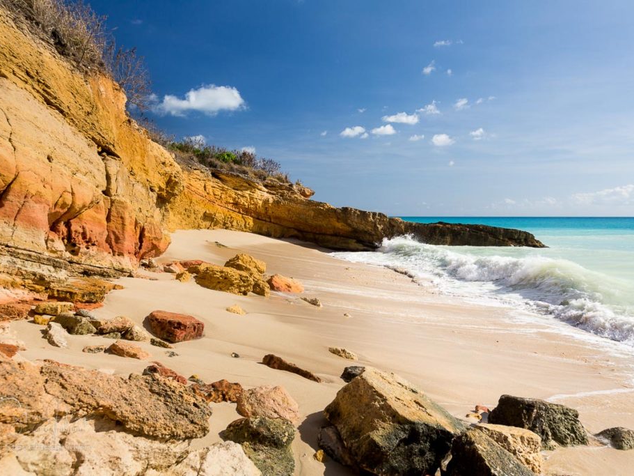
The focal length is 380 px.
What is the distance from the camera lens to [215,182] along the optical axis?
1782 cm

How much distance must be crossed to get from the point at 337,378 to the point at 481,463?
170 cm

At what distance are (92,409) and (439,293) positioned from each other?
8.65 metres

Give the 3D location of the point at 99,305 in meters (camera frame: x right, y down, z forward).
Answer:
(-2.28, 0.71, 4.04)

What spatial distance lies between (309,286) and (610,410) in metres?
6.24

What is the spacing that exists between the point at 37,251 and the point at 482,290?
31.2 ft

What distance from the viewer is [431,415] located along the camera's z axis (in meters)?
2.52

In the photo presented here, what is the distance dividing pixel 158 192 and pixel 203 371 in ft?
28.1

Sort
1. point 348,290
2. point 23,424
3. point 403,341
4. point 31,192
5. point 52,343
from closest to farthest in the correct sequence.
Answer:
point 23,424, point 52,343, point 31,192, point 403,341, point 348,290

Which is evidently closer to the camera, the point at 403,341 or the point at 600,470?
the point at 600,470

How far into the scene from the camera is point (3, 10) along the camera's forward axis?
16.6ft

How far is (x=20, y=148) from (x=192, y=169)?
1296 cm

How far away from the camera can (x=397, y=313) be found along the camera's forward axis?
23.3ft

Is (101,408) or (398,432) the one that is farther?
(398,432)

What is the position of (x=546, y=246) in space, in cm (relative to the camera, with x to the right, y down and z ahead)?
(1400, 51, 2273)

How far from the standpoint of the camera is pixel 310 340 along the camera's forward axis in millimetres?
4754

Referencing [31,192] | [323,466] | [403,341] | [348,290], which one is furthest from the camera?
[348,290]

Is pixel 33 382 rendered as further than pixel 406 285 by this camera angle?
No

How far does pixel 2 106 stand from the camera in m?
4.35

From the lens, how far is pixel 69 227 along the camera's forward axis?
201 inches

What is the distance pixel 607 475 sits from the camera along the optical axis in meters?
2.60

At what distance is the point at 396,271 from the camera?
13.3 metres

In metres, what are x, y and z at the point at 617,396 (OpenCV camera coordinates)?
(3.24, 1.70, 4.00)
